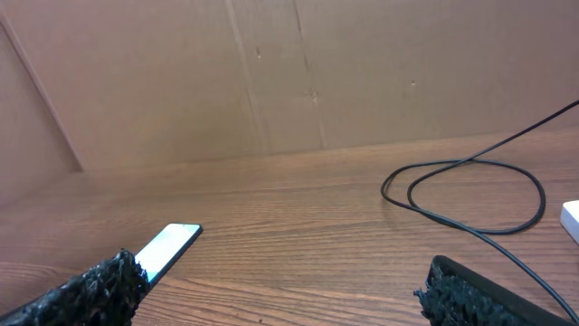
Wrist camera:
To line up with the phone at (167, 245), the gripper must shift left.
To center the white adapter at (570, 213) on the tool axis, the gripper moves 28.8 cm right and 10.0 cm down.
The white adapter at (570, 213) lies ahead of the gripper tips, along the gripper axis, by 17.9 cm.
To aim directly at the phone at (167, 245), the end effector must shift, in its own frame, down.
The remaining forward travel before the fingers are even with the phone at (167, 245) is 28.3 cm.
